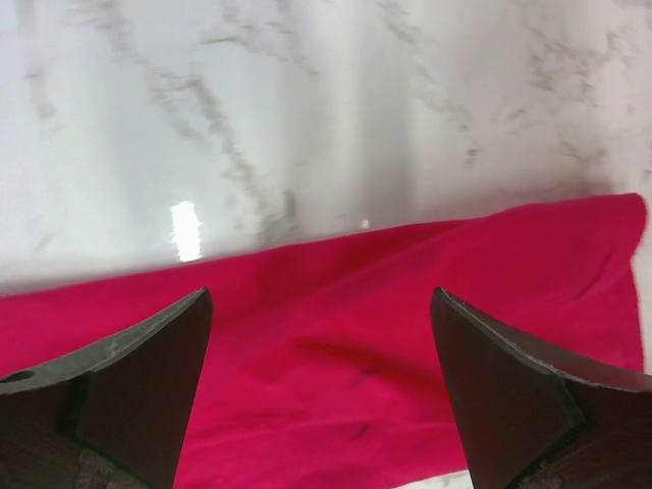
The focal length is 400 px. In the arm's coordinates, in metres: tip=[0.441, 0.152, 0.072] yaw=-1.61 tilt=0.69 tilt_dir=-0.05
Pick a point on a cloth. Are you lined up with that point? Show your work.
Cloth: at (322, 391)
Where the gripper would land if it went straight down: (318, 269)
Gap right in the picture ≈ 0.002 m
Gap up in the picture ≈ -0.067 m
Picture right, in the arm's axes = (cos(yaw), sin(yaw)) = (cos(-1.61), sin(-1.61)) = (-0.039, -0.999)
Picture up, in the arm's axes = (-sin(yaw), cos(yaw)) = (0.999, -0.039)
Move = gap right × picture right + gap up × picture up = 0.002 × (-0.039, -0.999) + (-0.067) × (0.999, -0.039) = (-0.067, 0.001) m
Goal = tip + move = (0.441, 0.152) + (-0.067, 0.001) = (0.374, 0.153) m
Distance to move = √((-0.067)² + 0.001²) = 0.067 m
Lined up (within 0.02 m)? 0.067 ≥ 0.02, so no
